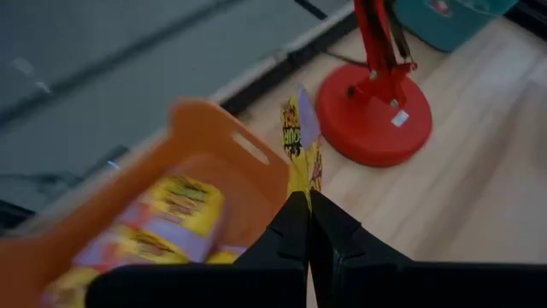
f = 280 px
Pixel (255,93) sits 33.8 centimeters from the camera.
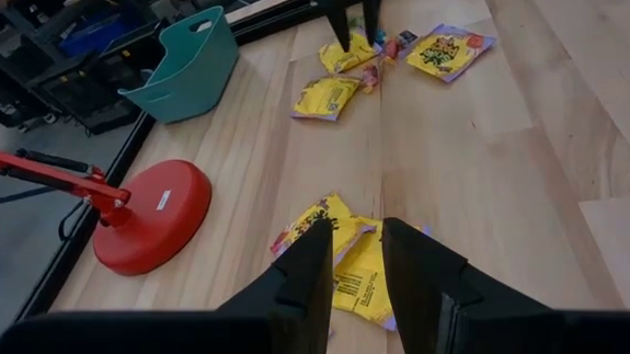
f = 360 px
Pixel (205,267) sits 34.9 centimeters from the camera.
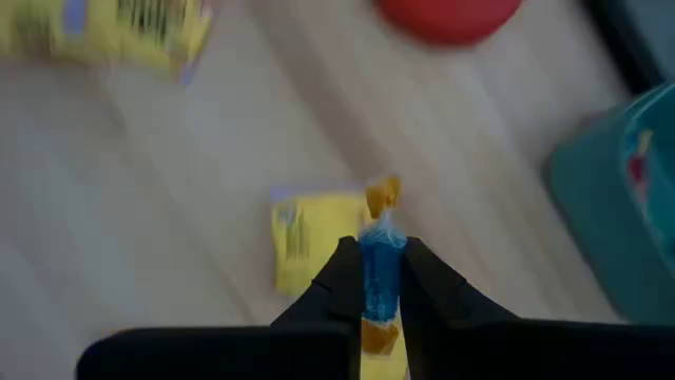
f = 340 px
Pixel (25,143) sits 21.3 centimeters from the camera.
